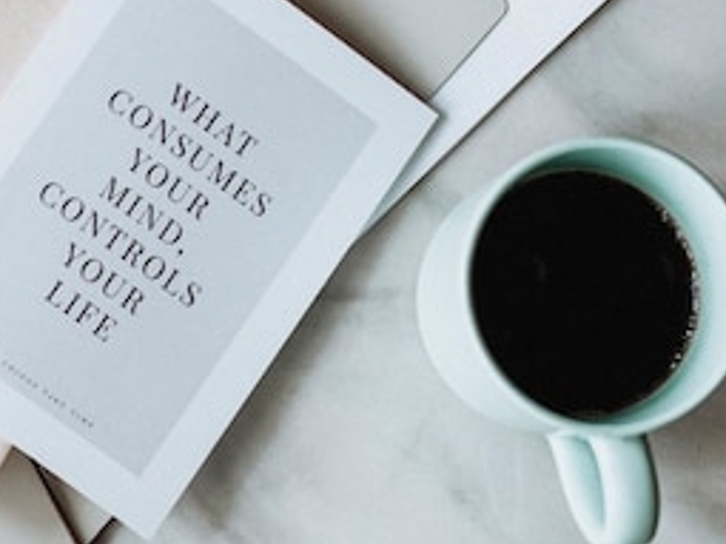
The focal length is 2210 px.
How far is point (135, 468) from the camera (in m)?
0.75
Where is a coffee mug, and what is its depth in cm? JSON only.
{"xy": [590, 314], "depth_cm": 71.0}
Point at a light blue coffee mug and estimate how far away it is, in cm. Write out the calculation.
Location: (622, 434)
Edge pixels: (585, 536), (610, 138)
Span in pixels = √((610 − 585)² + (536 − 138)²) = 399 px
Real span ≈ 12.6 cm
Distance from the camera = focal length × real span / span in pixels = 2210 × 12.6 / 399 = 69.8 cm
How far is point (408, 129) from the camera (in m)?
0.75
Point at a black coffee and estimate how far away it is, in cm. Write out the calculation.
Location: (585, 291)
Edge pixels: (548, 175), (619, 408)
Span in pixels = √((619 − 548)² + (408 − 175)²) = 244 px
Real span ≈ 7.9 cm
Distance from the camera = focal length × real span / span in pixels = 2210 × 7.9 / 244 = 71.6 cm
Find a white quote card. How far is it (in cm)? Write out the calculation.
Location: (143, 217)
Edge pixels: (1, 434), (286, 7)
Span in pixels = √((286 − 1)² + (434 − 7)²) = 513 px
Real span ≈ 17.3 cm
Distance from the camera = focal length × real span / span in pixels = 2210 × 17.3 / 513 = 74.5 cm
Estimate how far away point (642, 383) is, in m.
0.71
